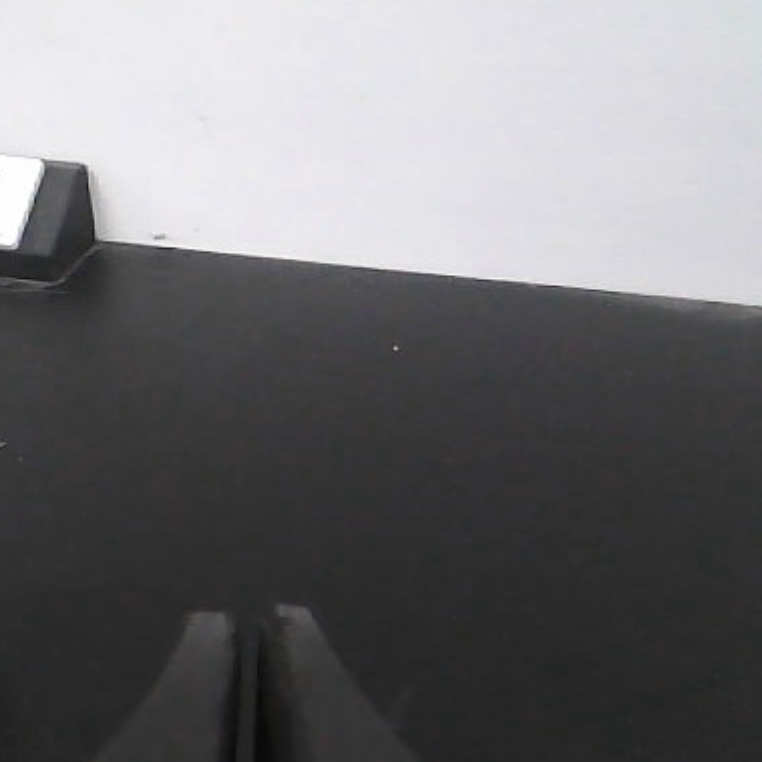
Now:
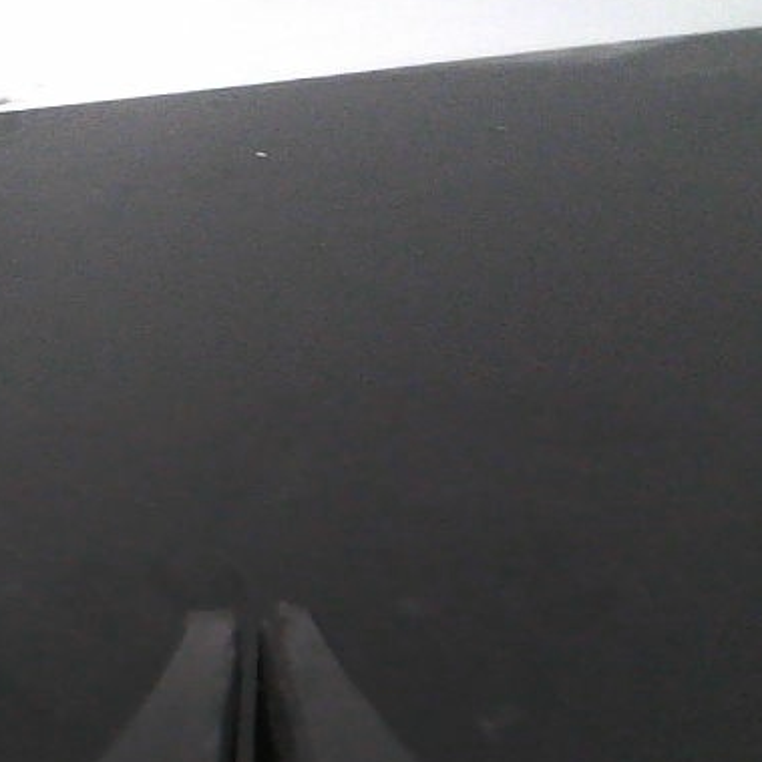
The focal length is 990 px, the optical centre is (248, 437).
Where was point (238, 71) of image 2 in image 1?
[383, 255]
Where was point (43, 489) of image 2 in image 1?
[159, 663]
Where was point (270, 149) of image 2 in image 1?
[402, 344]
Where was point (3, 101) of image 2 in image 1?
[161, 236]
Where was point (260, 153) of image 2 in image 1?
[393, 346]
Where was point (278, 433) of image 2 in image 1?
[385, 656]
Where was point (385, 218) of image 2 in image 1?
[507, 444]
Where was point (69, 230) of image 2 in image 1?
[208, 387]
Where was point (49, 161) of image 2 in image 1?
[196, 309]
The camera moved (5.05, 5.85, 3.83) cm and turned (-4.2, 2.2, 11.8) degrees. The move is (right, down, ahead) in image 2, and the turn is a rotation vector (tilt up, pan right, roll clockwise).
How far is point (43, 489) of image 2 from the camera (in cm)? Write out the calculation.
Match in image 1: (159, 663)
Lens distortion: small
Corrected for the turn = (159, 663) rotated by (4.2, -2.2, -11.8) degrees = (163, 606)
Disparity in x = 163 - 43 = 120 px
Pixels from centre = 163 - 248 = -85 px
Depth = (focal length · move right - pixels from centre · move ahead) / disparity = (990 · 5.05 - (-85) · 3.83) / 120 = (4999.5 - (-325.55)) / 120 = 5325.05 / 120 = 44.4 cm
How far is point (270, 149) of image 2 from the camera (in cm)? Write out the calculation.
Match in image 1: (402, 344)
Lens distortion: small
Corrected for the turn = (402, 344) rotated by (4.2, -2.2, -11.8) degrees = (335, 245)
Disparity in y = 245 - 149 = 96 px
Pixels from centre = 245 - 437 = -192 px
Depth = (focal length · move down - pixels from centre · move ahead) / disparity = (990 · 5.85 - (-192) · 3.83) / 96 = (5791.5 - (-735.36)) / 96 = 6526.86 / 96 = 68.0 cm
